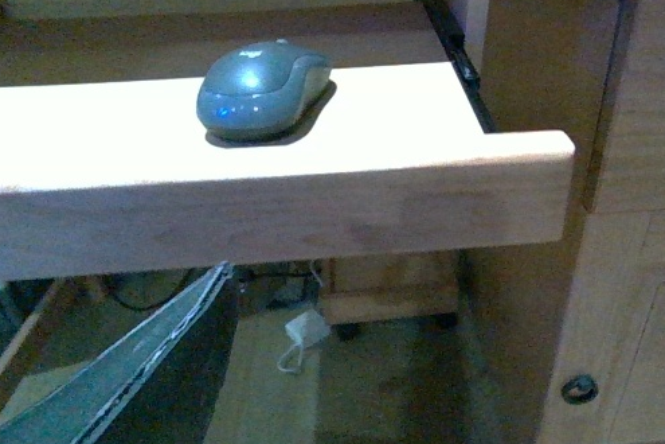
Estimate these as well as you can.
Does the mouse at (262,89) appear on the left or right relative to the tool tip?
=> left
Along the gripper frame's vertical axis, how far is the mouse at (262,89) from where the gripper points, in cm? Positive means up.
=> -2.4
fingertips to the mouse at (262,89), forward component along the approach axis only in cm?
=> 15.5
